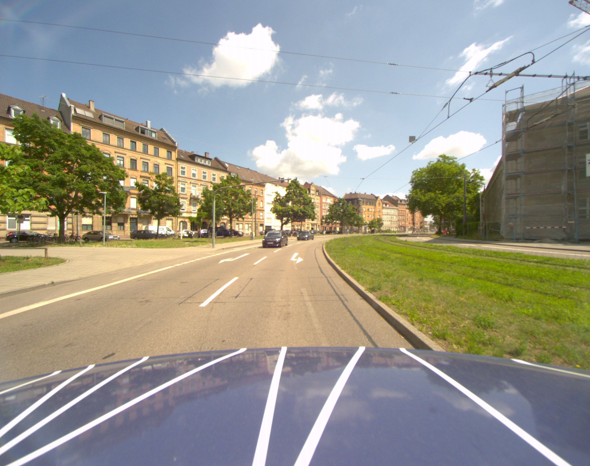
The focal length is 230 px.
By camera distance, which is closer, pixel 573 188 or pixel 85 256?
pixel 85 256

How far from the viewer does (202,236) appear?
117 feet

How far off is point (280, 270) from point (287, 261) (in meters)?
2.68

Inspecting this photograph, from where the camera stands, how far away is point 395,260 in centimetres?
1143

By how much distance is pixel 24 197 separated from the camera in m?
9.78

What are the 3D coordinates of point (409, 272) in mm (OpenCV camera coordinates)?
(3877, 1355, 8127)

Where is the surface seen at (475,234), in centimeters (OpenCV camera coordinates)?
(2157, 21, 2882)

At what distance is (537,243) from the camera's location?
2089cm

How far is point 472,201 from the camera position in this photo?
46.6 meters

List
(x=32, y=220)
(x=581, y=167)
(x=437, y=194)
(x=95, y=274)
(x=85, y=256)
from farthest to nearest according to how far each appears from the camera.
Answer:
(x=437, y=194) > (x=32, y=220) > (x=581, y=167) > (x=85, y=256) > (x=95, y=274)

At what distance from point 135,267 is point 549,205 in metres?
32.2

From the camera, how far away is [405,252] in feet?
48.5

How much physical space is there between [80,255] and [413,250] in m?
21.9

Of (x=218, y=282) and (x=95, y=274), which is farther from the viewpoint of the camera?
(x=95, y=274)

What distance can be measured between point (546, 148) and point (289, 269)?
2690 centimetres

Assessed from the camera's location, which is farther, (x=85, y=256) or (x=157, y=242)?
(x=157, y=242)

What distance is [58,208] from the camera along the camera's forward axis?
65.4ft

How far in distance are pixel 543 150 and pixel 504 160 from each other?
10.3ft

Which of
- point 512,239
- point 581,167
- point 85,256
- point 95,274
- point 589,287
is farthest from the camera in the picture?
point 512,239

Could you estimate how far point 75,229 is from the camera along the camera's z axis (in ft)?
108

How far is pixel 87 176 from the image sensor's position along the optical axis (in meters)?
23.3

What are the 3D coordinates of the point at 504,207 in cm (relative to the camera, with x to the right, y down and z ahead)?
(2069, -253, 2395)

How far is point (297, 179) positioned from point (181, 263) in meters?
41.4
